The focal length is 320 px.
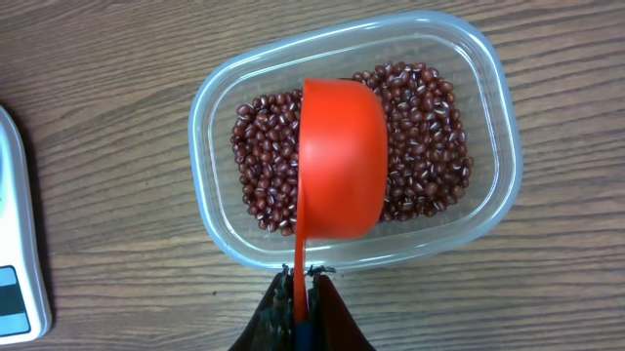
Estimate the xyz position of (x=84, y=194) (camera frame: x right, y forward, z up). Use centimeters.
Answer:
(-18.6, 26.0, -1.7)

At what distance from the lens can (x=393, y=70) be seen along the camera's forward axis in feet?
0.602

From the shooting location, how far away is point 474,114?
166mm

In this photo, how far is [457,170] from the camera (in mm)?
175

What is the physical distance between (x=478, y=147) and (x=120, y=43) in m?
0.279

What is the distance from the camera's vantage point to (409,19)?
0.495ft

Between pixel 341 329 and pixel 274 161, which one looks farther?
pixel 274 161

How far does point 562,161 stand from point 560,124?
24 millimetres

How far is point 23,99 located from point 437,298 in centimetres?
37.1

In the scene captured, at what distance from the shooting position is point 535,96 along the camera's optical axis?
207mm

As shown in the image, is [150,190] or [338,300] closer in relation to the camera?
[338,300]

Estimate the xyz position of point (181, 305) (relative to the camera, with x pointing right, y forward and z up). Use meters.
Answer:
(-0.099, 0.243, -0.101)

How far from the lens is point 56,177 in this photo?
265 millimetres

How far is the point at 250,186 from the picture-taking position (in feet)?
0.641

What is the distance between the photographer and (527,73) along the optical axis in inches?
8.22

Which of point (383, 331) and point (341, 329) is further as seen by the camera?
point (383, 331)

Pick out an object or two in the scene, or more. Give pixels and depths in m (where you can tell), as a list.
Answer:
- orange scoop (341, 160): 0.094 m
- clear plastic container (208, 107)

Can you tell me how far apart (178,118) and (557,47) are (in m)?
0.272
